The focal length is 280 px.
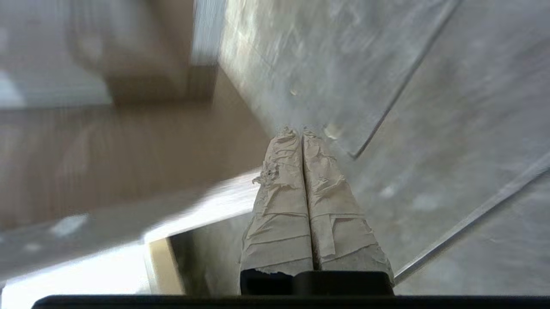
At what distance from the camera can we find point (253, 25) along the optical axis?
0.30 metres

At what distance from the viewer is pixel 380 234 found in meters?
0.20

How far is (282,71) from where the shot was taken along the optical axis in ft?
0.93
